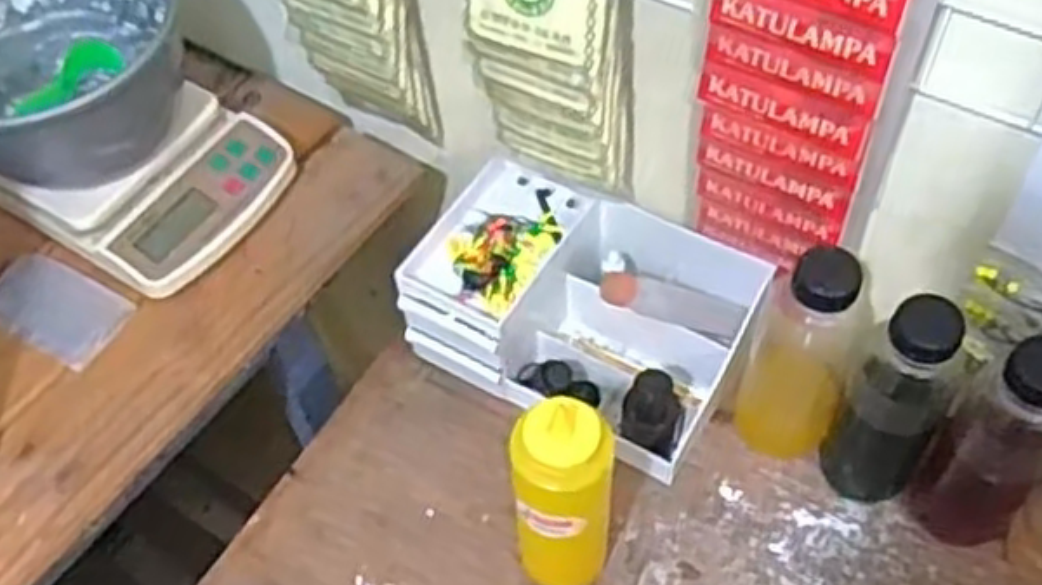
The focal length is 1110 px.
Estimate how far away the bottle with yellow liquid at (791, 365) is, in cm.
74.7
